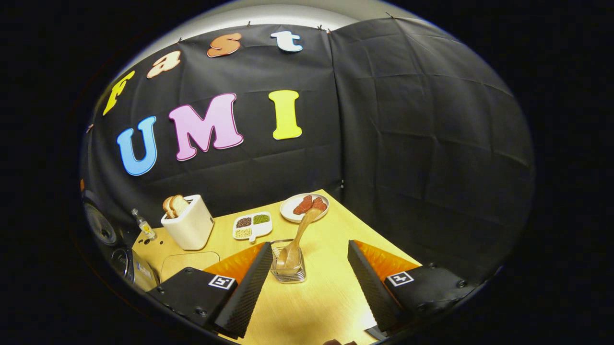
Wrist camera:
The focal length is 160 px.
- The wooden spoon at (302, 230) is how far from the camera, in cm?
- approx. 29.5 cm
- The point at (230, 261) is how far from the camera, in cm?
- approx. 9.3 cm
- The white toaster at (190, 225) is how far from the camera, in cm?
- approx. 37.6 cm
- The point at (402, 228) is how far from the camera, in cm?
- approx. 74.9 cm
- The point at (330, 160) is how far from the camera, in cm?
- approx. 97.3 cm
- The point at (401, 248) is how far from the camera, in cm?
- approx. 75.7 cm
